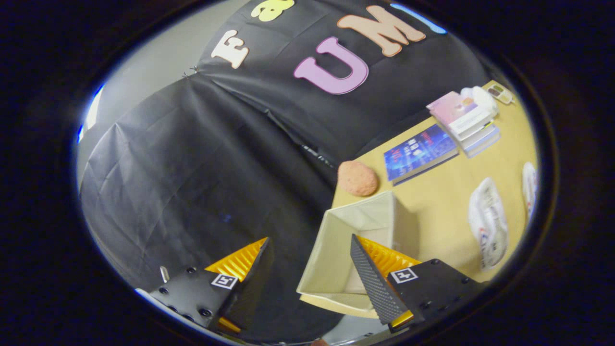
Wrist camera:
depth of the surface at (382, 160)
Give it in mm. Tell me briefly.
The surface at (382, 160) lies at roughly 627 millimeters from the camera.
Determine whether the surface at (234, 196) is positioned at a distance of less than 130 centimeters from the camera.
yes
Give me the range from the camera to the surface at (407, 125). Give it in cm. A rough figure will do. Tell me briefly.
Seen from the camera, the surface at (407, 125) lies at a depth of 65 centimeters.
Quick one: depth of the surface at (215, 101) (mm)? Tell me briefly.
Looking through the camera, the surface at (215, 101) is about 688 millimeters away.
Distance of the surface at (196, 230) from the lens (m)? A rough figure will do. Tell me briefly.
Seen from the camera, the surface at (196, 230) lies at a depth of 0.49 meters.
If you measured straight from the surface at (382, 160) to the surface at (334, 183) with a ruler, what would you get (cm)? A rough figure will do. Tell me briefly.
Going straight from the surface at (382, 160) to the surface at (334, 183) covers 44 centimeters.
